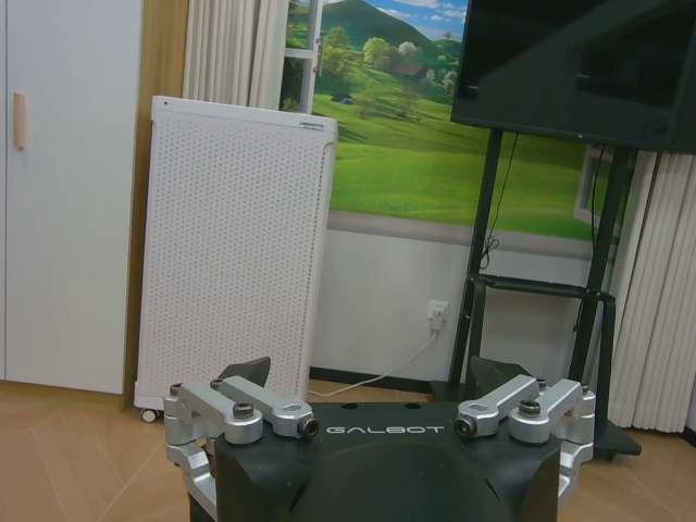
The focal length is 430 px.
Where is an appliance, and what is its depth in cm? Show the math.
Location: (234, 256)
Edges: (145, 251), (321, 261)
Size in pixels = √((321 − 145)² + (261 − 251)²) = 176 px
Real size ≈ 55.1 cm
Depth = focal length × real size / size in pixels = 430 × 55.1 / 176 = 134.6 cm
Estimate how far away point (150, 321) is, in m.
1.35
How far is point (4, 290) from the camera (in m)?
1.38
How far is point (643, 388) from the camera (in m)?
1.77
